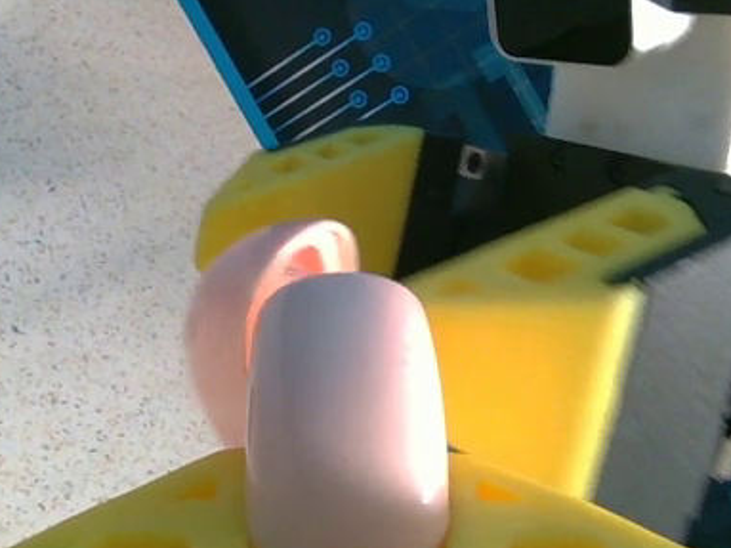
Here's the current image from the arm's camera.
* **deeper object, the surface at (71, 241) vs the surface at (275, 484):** surface at (71, 241)
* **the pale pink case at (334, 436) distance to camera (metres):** 0.068
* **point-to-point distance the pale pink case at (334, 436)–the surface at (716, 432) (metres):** 0.090
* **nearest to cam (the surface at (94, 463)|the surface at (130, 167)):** surface at (94, 463)
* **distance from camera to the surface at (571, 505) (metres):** 0.077
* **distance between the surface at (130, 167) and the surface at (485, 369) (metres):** 0.437
